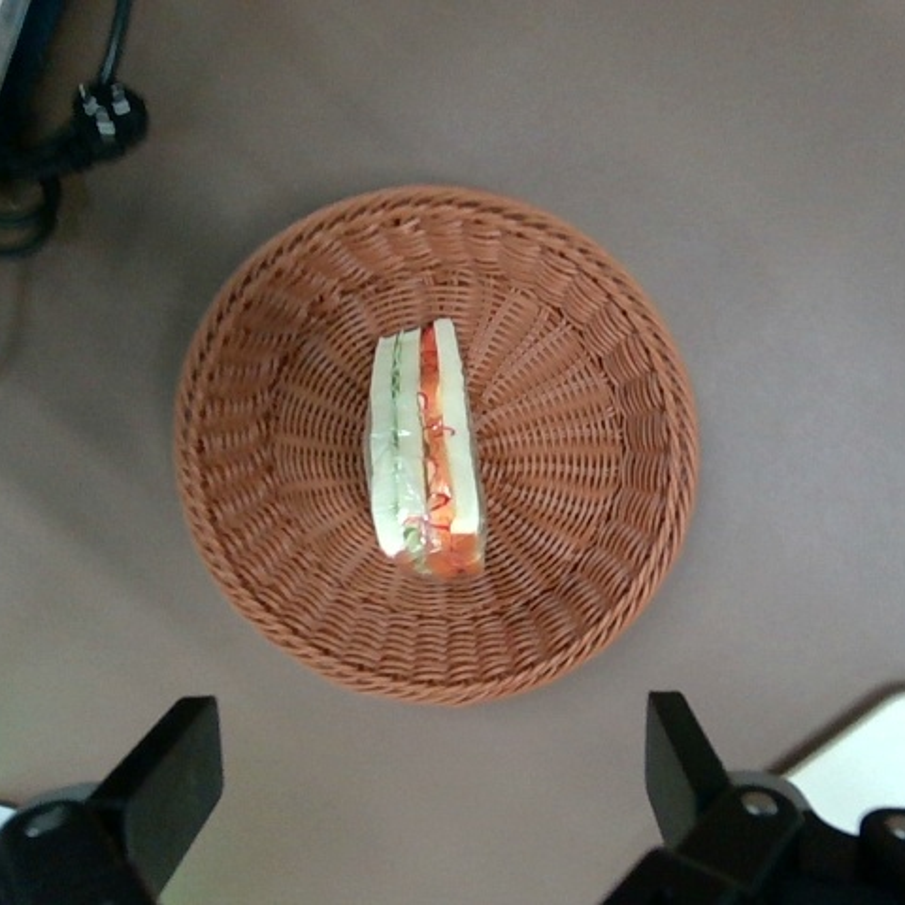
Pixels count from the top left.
| gripper-frame in-plane gripper move to the sandwich | 3 cm to the left, then 2 cm up |
| horizontal and vertical end effector correction for the basket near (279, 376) | 13 cm to the left, then 6 cm up |
| gripper advance needed to reach the sandwich | 19 cm |
